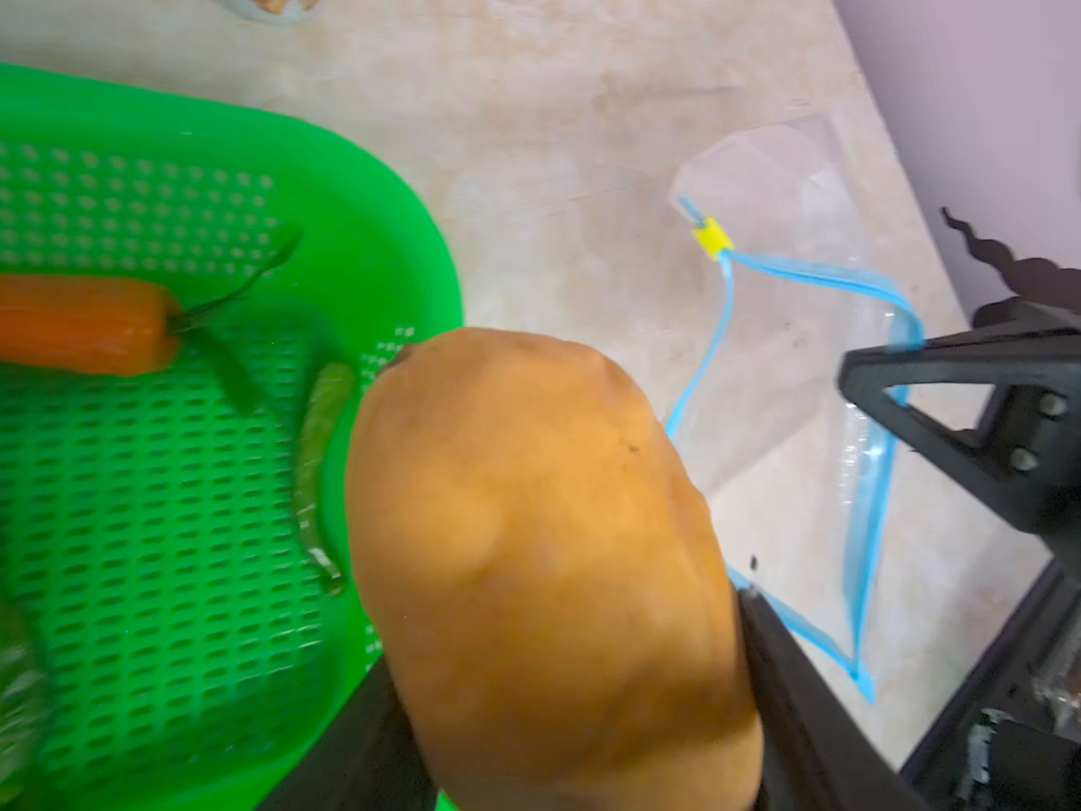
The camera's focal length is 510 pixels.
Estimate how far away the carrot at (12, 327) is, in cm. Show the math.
Actual size ≈ 3.1 cm
Opposite edges: (10, 362), (16, 274)
Apparent size = √((16 − 10)² + (362 − 274)²) = 88 px
Depth = focal length × actual size / apparent size = 510 × 3.1 / 88 = 18.0 cm
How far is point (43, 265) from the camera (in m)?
0.20
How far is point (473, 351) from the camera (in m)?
0.07
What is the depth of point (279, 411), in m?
0.25
